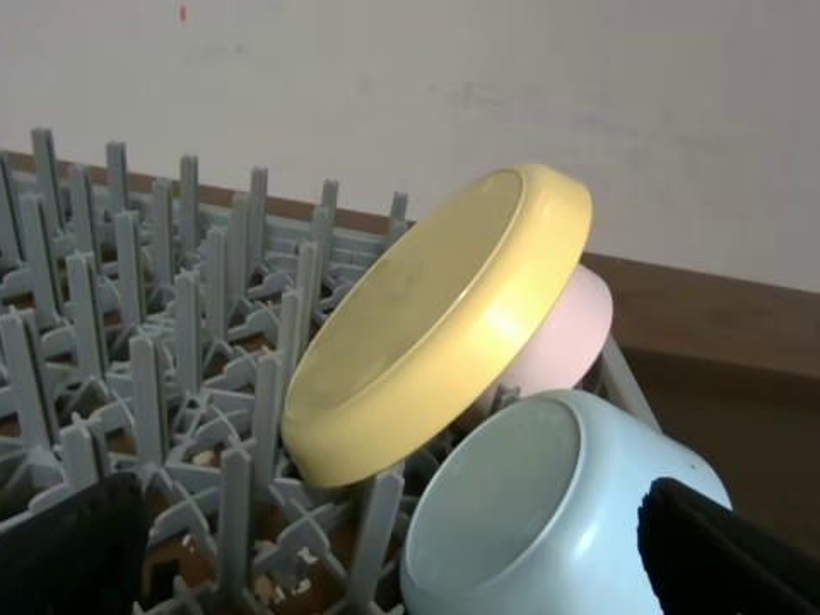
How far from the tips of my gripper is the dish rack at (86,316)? About 252 millimetres
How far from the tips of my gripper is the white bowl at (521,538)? About 76 millimetres
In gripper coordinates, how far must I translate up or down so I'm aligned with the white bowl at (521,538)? Down: 54 millimetres
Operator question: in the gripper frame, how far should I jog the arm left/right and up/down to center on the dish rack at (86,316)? Left: 161 millimetres, down: 59 millimetres
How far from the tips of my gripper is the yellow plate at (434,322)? About 101 millimetres
